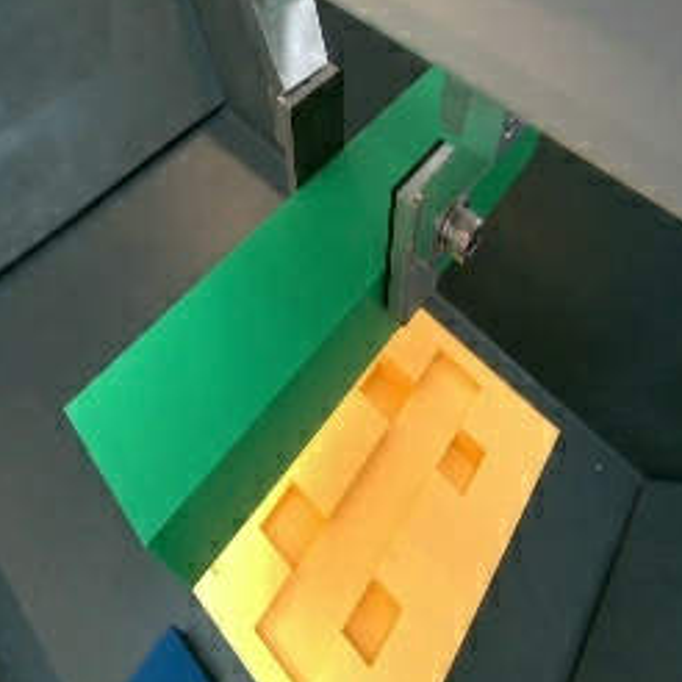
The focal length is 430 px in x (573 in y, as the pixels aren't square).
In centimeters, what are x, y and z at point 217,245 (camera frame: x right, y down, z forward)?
(-12.7, -7.4, 44.4)

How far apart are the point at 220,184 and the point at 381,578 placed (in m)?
0.358

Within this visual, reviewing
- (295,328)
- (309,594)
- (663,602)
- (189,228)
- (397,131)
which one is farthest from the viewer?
(189,228)

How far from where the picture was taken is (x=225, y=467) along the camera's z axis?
0.102m

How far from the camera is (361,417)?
0.316 metres

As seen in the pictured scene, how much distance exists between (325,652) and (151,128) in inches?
17.37

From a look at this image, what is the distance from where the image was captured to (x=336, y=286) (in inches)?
4.73

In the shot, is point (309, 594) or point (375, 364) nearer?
point (309, 594)

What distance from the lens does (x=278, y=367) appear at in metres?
0.109

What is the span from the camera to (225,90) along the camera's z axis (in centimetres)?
51.8

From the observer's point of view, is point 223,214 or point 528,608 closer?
point 528,608

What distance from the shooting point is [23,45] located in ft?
1.354

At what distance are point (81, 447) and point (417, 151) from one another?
0.332 metres

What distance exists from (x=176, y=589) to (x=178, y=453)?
25.5 centimetres

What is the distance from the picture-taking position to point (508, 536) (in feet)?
0.935

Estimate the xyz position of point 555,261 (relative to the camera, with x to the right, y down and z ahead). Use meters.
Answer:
(0.161, -0.044, 0.324)

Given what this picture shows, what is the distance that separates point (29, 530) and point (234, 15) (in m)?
0.396

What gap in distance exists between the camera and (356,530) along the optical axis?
29.2cm

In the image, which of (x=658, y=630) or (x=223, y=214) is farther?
(x=223, y=214)

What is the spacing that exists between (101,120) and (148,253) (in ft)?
0.413

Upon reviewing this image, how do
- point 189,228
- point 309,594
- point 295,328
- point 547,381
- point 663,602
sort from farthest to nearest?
point 189,228 > point 547,381 > point 663,602 > point 309,594 > point 295,328

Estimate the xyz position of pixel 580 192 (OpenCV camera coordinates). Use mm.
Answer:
(159, -74, 286)

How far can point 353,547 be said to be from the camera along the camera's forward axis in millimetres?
287
